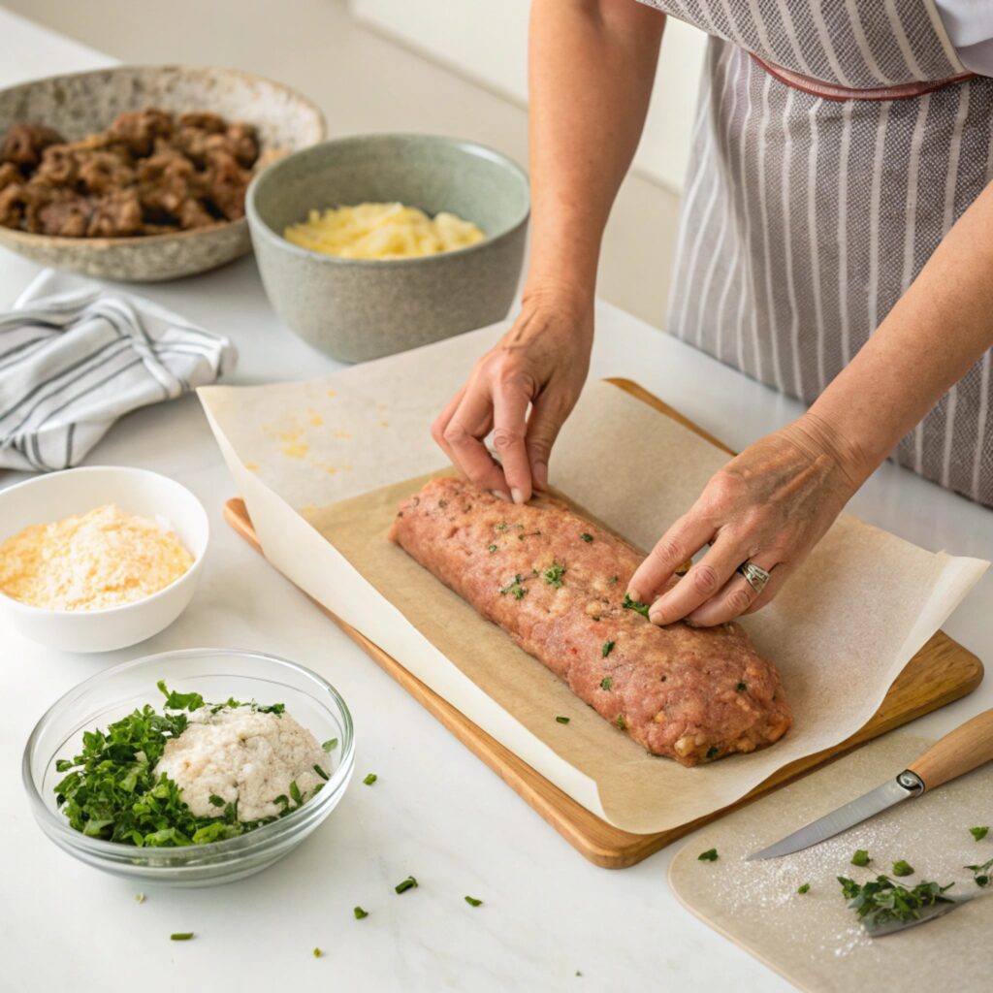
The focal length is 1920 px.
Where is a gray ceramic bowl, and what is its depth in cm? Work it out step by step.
Location: (390, 285)
Edge pixels: (257, 259), (526, 225)
Apparent size = sqrt((526 - 257)^2 + (259 - 225)^2) = 271 px
True size: about 20.3 cm
Depth = focal length * true size / apparent size = 1920 * 20.3 / 271 = 143.8 cm
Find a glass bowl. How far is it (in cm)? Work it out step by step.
Location: (213, 688)
Edge pixels: (26, 783), (350, 732)
Apparent size = sqrt((350 - 26)^2 + (783 - 732)^2) = 328 px
True size: about 17.8 cm
Depth = focal length * true size / apparent size = 1920 * 17.8 / 328 = 104.2 cm
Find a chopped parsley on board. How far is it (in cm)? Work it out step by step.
Location: (890, 899)
Edge pixels: (845, 899), (950, 899)
Apparent size = 950 - 845 = 105 px
True size: about 5.3 cm
Depth = focal length * true size / apparent size = 1920 * 5.3 / 105 = 96.9 cm
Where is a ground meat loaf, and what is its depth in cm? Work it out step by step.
Location: (594, 621)
Edge pixels: (410, 498), (771, 743)
Apparent size = sqrt((771 - 410)^2 + (743 - 498)^2) = 436 px
True size: about 25.6 cm
Depth = focal length * true size / apparent size = 1920 * 25.6 / 436 = 112.7 cm
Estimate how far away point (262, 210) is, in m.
1.464
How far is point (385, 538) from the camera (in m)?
1.256
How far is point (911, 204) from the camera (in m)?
1.215
